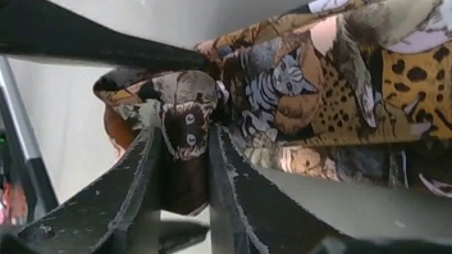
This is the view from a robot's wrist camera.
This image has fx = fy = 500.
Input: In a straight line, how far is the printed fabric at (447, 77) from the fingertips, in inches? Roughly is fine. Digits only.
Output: 3
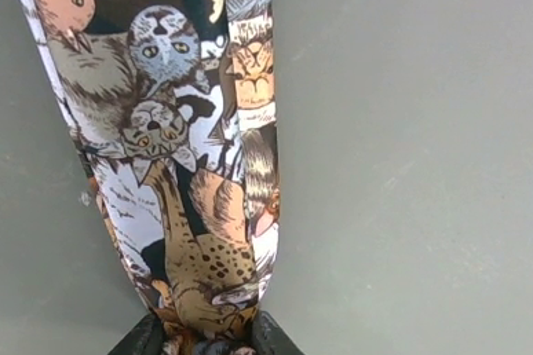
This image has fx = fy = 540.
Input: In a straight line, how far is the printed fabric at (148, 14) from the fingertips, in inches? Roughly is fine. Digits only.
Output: 3
